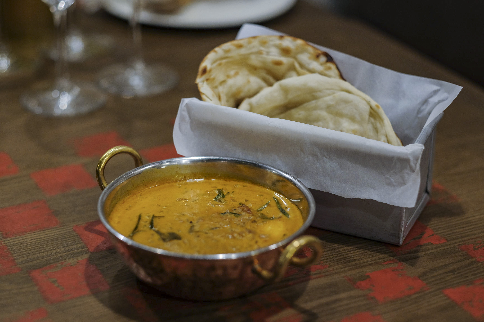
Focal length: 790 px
I'm curious how wide the curry leaf garnish at (168, 236) is. (in centimetres) Tell me briefly.
About 0.7 cm across.

Depth of the copper karahi bowl from the viewer? (in centimetres) Tell me briefly.
Estimated at 49.2 cm.

